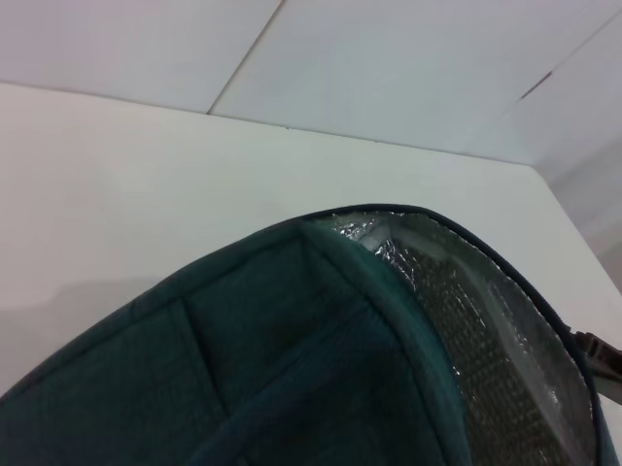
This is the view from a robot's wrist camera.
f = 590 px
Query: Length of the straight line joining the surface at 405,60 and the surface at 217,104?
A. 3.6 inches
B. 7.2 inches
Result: B.
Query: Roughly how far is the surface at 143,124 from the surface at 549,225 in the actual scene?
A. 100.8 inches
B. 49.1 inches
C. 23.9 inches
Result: C.
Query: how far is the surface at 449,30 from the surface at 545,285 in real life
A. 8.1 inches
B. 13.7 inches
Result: B.
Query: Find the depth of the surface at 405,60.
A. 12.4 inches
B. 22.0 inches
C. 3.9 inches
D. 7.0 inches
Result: B.
